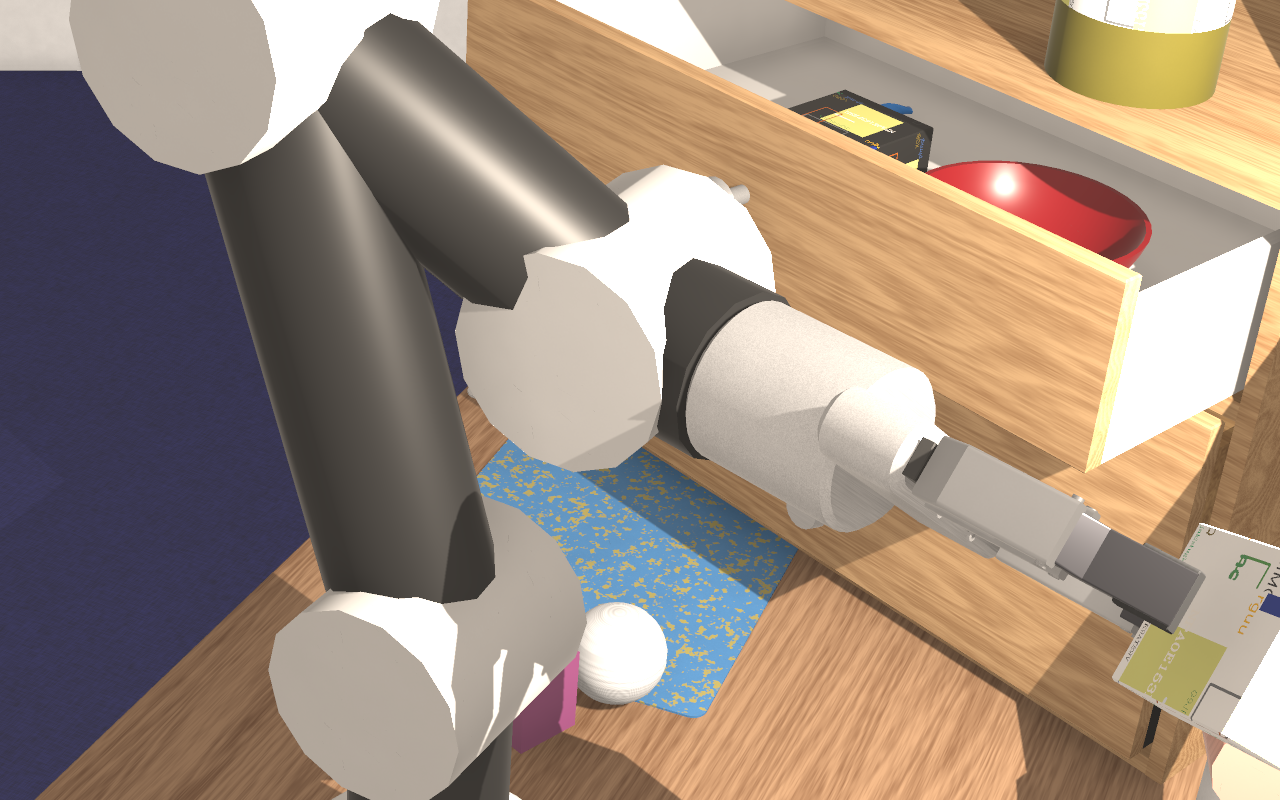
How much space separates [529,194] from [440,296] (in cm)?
209.6

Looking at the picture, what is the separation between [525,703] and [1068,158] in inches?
20.95

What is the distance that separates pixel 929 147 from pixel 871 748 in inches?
13.74

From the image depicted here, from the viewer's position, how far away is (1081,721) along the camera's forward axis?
3.741 feet

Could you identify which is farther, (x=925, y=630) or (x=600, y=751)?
(x=925, y=630)

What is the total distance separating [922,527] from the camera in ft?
3.90

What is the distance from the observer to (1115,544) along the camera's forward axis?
70.2cm

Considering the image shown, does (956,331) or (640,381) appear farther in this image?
(956,331)

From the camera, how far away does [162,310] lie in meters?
2.82

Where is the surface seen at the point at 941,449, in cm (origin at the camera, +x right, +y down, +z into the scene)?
(10.7, 1.8, 73.3)

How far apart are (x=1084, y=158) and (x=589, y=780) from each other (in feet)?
1.59

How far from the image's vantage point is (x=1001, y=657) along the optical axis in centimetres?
117.2

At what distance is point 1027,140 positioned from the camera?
1268mm

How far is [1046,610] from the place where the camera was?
1134 millimetres

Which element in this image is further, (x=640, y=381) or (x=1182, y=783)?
(x=1182, y=783)

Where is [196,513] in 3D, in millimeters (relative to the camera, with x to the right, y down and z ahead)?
(-520, 133, 2412)

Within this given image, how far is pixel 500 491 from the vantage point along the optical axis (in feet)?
4.36

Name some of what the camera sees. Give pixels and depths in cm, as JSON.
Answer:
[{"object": "ball", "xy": [620, 653], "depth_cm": 111.8}]
